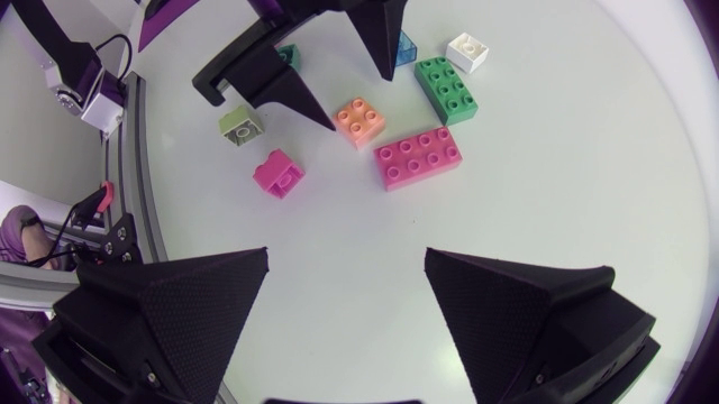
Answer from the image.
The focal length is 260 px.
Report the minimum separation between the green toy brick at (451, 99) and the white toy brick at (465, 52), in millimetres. 15
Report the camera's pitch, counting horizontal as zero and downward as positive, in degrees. 77
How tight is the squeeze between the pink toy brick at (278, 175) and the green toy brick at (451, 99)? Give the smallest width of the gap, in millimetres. 122
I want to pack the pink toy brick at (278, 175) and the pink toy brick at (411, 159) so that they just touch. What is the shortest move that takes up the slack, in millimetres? 60
